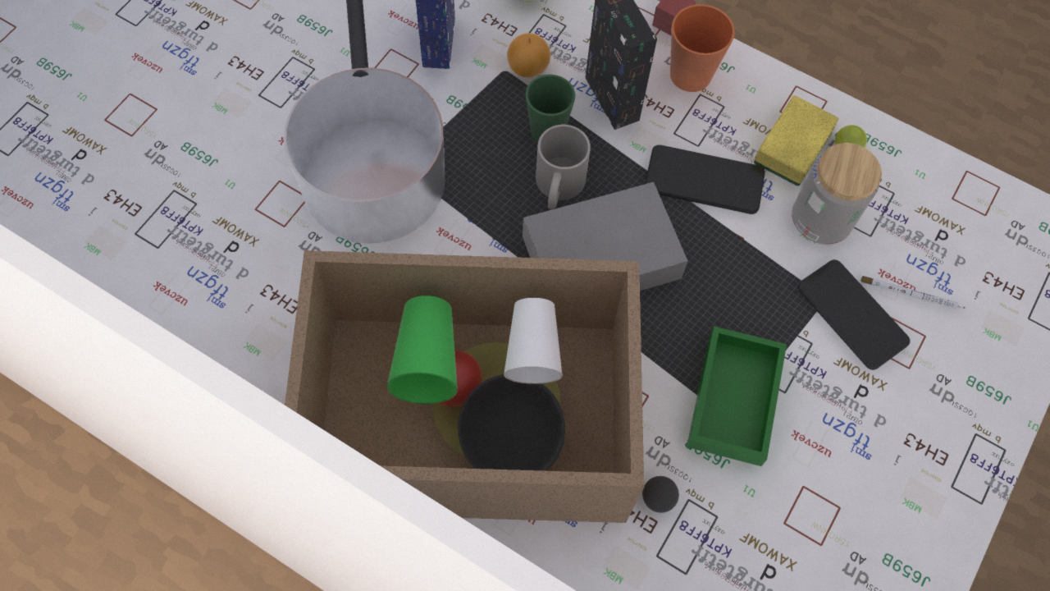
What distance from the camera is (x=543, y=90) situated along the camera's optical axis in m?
1.415

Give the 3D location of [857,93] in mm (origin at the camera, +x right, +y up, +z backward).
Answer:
(806, 490, -2534)

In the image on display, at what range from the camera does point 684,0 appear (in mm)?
1509

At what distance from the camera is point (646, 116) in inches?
58.06

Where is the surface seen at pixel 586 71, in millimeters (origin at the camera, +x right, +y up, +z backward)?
(87, 318, -1484)

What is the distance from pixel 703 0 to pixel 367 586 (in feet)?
6.059

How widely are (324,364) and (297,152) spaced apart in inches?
11.81

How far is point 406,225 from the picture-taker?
53.70 inches

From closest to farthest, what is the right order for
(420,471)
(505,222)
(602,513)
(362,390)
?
(420,471) < (602,513) < (362,390) < (505,222)

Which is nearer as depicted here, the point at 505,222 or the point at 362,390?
the point at 362,390

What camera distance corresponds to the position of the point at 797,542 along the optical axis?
1.230 metres

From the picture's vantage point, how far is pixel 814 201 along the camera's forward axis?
132.5cm

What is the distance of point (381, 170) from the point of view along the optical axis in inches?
56.03

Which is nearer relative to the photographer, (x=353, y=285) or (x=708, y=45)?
(x=353, y=285)

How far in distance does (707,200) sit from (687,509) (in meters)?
0.420

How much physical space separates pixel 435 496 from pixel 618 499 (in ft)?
0.652

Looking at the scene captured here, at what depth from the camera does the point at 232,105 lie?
1466 mm
